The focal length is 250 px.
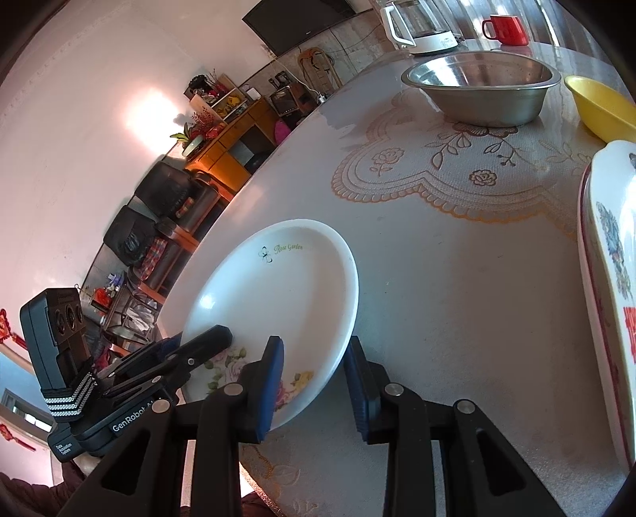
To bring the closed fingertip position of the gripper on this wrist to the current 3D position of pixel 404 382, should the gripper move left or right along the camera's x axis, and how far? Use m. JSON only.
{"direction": "right", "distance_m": 0.043}

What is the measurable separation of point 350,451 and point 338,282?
0.09m

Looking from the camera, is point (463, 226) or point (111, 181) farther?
point (111, 181)

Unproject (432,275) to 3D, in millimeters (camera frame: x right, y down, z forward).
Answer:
(67, -2, 124)

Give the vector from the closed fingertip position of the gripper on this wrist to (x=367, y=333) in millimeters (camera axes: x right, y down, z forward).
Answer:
(29, -6, 0)

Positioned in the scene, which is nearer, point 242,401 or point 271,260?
point 242,401

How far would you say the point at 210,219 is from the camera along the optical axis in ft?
8.27

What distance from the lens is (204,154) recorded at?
214.3 centimetres

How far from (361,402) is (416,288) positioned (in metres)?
0.07

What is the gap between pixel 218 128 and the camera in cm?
224.2

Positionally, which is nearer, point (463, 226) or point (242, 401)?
point (242, 401)

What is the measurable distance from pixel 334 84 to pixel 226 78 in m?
1.54

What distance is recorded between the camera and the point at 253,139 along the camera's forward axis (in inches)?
103.63

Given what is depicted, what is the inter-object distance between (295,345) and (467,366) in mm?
98

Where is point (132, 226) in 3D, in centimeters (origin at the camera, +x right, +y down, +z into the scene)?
(-195.9, -55.6, 208.9)

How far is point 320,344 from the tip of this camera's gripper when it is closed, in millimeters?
4

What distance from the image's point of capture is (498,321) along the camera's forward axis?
0.09m

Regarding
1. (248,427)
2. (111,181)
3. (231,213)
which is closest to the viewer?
(248,427)

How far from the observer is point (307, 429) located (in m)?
0.12

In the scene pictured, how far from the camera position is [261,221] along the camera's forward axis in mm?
268

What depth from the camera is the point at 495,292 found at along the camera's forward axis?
98 millimetres

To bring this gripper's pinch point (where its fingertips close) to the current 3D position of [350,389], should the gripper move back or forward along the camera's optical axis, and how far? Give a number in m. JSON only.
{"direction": "back", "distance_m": 0.037}

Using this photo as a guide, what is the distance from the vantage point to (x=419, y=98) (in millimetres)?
237

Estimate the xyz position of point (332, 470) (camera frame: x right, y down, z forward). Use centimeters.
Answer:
(1.0, 9.9, 9.6)

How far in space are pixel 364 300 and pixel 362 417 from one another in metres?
0.08

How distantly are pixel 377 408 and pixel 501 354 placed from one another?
6.6 centimetres

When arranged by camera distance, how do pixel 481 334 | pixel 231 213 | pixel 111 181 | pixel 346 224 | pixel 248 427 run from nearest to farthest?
pixel 248 427 < pixel 481 334 < pixel 346 224 < pixel 231 213 < pixel 111 181
